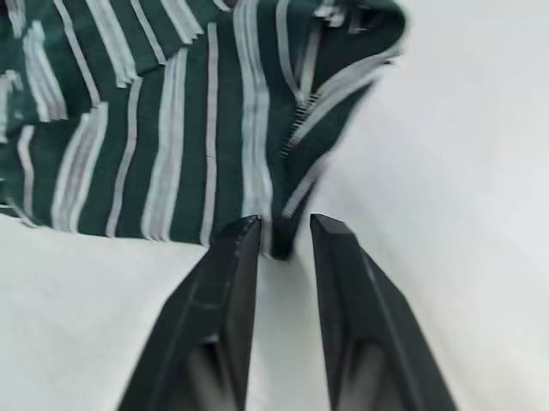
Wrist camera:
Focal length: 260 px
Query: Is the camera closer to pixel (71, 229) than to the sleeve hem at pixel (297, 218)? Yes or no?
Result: no
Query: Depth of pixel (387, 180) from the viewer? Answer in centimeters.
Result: Around 10.7 cm.
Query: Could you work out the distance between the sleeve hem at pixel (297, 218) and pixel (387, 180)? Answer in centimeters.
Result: Close to 4.0 cm.
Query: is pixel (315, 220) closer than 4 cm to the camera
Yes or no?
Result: no
